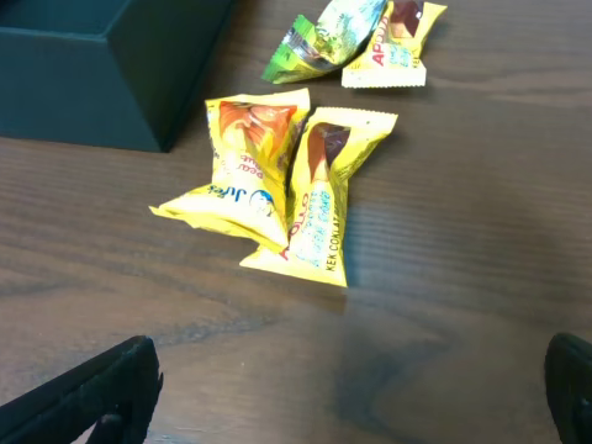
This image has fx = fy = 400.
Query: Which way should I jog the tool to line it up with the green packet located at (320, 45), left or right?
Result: Left, judging by the image.
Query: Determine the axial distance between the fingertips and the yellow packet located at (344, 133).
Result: Still 0.148 m.
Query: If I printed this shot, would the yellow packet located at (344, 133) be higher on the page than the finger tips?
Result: Yes.
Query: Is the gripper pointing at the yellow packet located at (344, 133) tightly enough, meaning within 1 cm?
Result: No.
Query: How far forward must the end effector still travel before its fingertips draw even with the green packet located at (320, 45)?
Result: 0.210 m in the pointing direction.
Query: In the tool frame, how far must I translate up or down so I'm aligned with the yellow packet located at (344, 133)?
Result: You'd move 0.023 m up.
